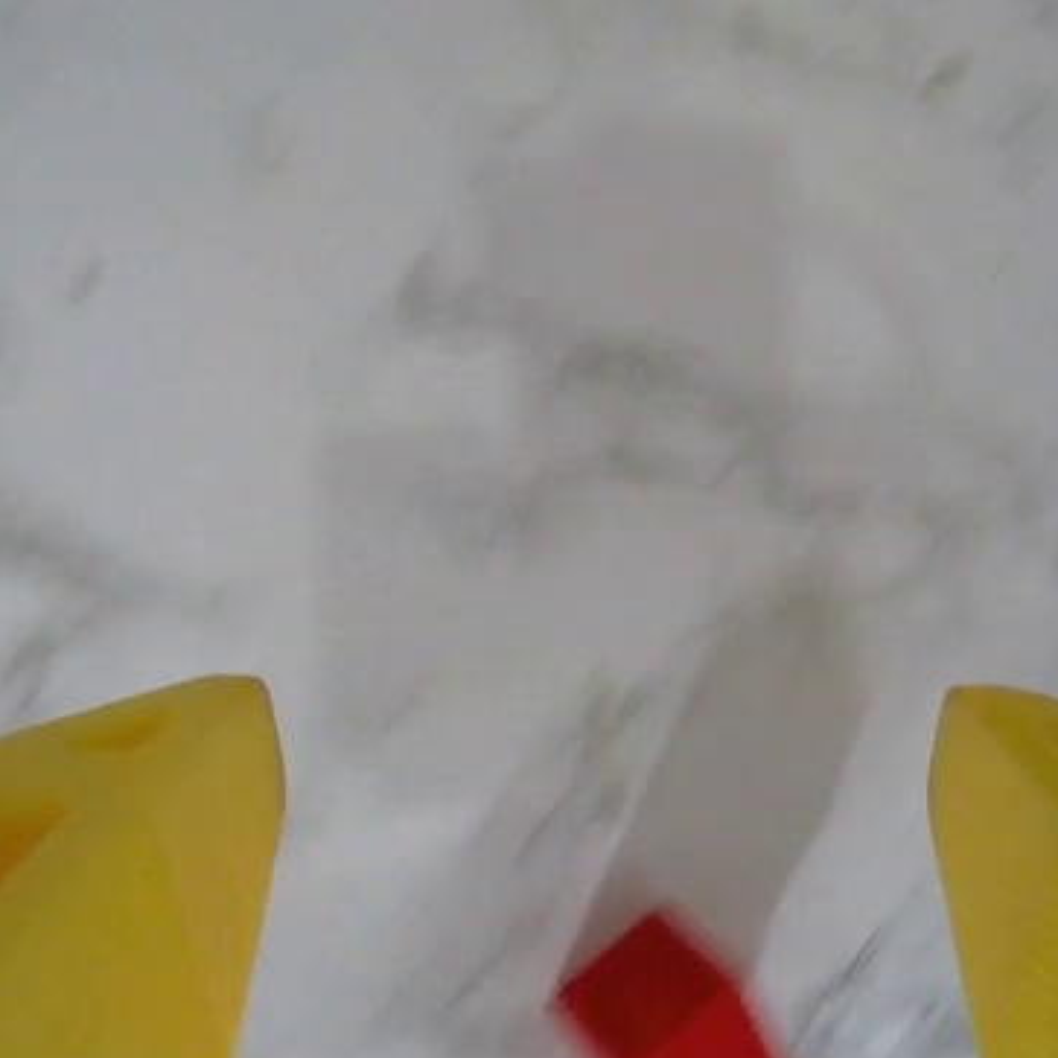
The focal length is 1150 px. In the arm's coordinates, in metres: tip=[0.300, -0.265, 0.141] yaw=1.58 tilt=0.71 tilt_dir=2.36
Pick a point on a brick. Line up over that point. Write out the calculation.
Brick: at (671, 1018)
Where the gripper would land: (246, 525)
Offset right in the image ≈ 0.075 m
Offset up in the image ≈ -0.100 m
Image right, in the arm's axes = (cos(yaw), sin(yaw)) = (cos(1.58), sin(1.58)) = (-0.009, 1.000)
Image up, in the arm's axes = (-sin(yaw), cos(yaw)) = (-1.000, -0.009)
Move = offset right * image right + offset up * image up = 0.075 * (-0.009, 1.000) + (-0.100) * (-1.000, -0.009) = (0.099, 0.076) m
Target = tip + move = (0.300, -0.265) + (0.099, 0.076) = (0.399, -0.189) m
Length of the move = sqrt(0.099^2 + 0.076^2) = 0.125 m
Lined up to begin with (within 0.02 m)? 0.125 >= 0.02, so no
